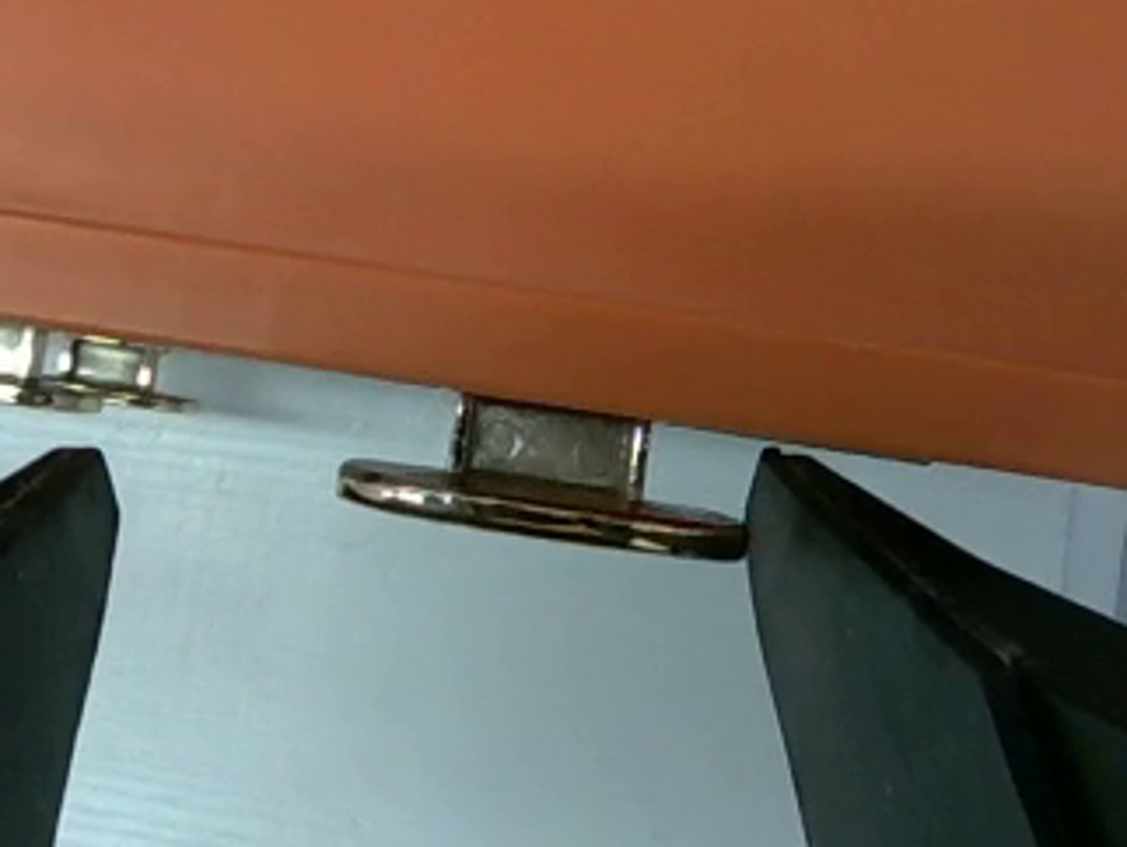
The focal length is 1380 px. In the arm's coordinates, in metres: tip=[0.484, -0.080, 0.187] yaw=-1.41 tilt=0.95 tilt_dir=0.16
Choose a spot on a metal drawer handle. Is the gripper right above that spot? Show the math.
Metal drawer handle: at (540, 488)
Going straight down, the gripper lands at: (429, 444)
Gap right in the image ≈ 0.012 m
Gap up in the image ≈ -0.001 m
Image right, in the arm's axes = (cos(yaw), sin(yaw)) = (cos(-1.41), sin(-1.41)) = (0.160, -0.987)
Image up, in the arm's axes = (-sin(yaw), cos(yaw)) = (0.987, 0.160)
Move = gap right × image right + gap up × image up = 0.012 × (0.160, -0.987) + (-0.001) × (0.987, 0.160) = (0.001, -0.012) m
Target = tip + move = (0.484, -0.080) + (0.001, -0.012) = (0.485, -0.092) m
Distance to move = √(0.001² + (-0.012)²) = 0.012 m
Lined up (within 0.02 m)? 0.012 < 0.02, so yes
